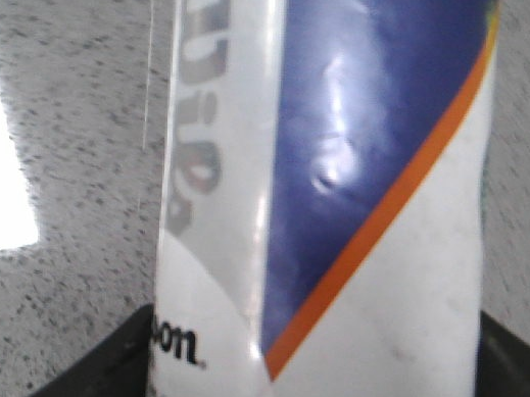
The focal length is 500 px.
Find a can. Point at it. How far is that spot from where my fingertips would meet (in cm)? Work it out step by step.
Where the fingertips would meet: at (304, 337), depth ≈ 11.7 cm
Can: at (317, 323), depth ≈ 8.7 cm
Forward = object depth - fingertip depth = 8.7 - 11.7 = -3.0 cm
Right of the fingertips ≈ 0.1 cm
Down from the fingertips ≈ -1.1 cm
Straight-line distance = √(forward² + right² + down²) = √((-3.0)² + 0.1² + (-1.1)²) = 3.2 cm
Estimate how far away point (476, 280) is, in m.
0.098
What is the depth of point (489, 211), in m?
0.250
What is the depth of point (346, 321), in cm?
8.7
